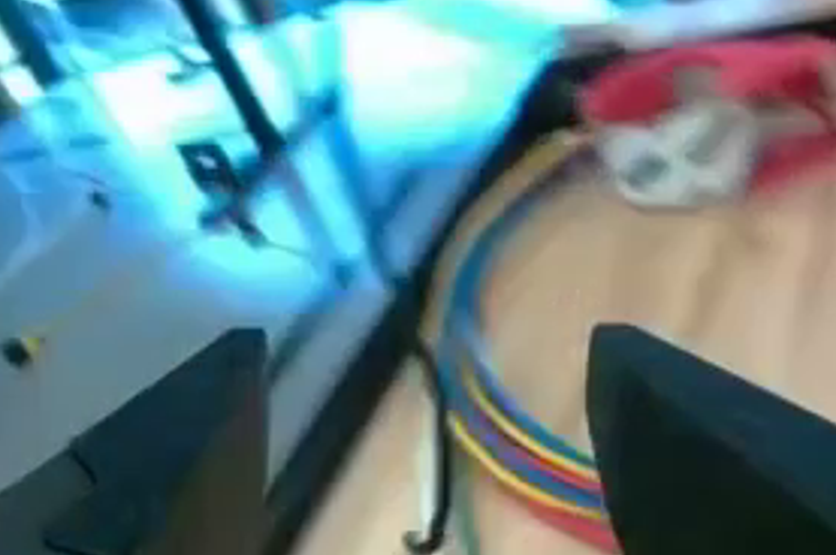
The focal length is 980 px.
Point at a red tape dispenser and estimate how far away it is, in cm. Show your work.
Location: (722, 116)
Opposite edges: (710, 44), (738, 198)
Size in the image = √((738 − 710)² + (198 − 44)²) = 157 px
Real size ≈ 8.5 cm
Depth = focal length × real size ÷ size in the image = 980 × 8.5 ÷ 157 = 53.1 cm
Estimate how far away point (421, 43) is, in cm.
345.8
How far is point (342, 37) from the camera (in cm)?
385.2
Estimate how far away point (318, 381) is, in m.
2.022
